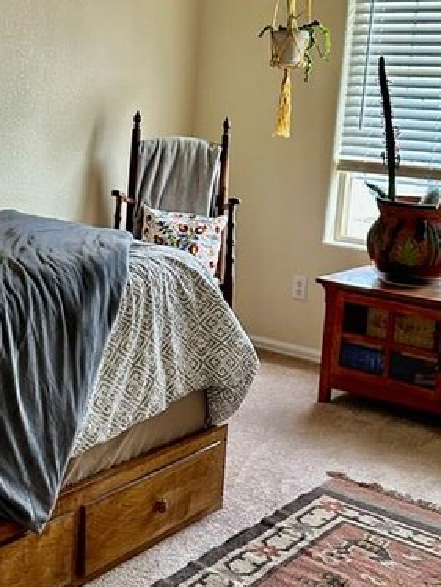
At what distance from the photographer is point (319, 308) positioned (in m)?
4.69

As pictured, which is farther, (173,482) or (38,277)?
(173,482)

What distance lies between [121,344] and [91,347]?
0.15 m

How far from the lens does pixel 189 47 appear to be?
16.0 ft

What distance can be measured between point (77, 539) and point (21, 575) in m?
0.20

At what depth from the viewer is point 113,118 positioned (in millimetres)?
4483

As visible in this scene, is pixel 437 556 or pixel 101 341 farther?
pixel 437 556

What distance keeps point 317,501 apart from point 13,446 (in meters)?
1.33

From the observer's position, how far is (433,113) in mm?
4283

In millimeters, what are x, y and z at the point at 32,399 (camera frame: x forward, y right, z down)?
(2087, -412, 231)

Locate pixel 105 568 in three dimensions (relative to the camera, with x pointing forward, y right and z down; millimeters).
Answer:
(2493, -297, 710)

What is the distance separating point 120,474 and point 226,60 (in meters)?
2.89

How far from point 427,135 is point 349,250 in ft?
2.12

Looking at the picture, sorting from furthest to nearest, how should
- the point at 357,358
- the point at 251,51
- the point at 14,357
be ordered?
the point at 251,51 > the point at 357,358 > the point at 14,357

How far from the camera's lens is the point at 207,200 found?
441cm

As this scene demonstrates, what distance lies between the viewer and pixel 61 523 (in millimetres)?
2294

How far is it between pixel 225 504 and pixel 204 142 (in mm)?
2060

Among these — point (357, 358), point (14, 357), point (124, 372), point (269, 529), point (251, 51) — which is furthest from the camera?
point (251, 51)

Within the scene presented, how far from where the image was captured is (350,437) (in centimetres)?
374

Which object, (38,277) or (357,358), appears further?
(357,358)

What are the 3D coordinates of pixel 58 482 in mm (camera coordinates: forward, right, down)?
(2176, -367, 428)

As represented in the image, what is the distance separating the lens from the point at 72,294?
222 cm

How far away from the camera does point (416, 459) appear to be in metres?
3.59
